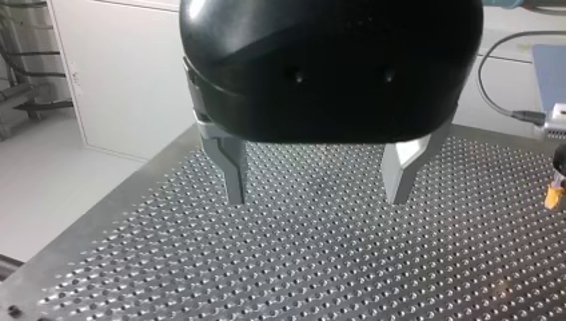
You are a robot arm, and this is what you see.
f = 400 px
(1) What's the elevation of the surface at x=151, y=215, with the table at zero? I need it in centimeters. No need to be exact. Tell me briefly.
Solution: Its height is 0 centimetres.
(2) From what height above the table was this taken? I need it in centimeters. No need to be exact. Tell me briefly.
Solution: The camera is at 37 centimetres.
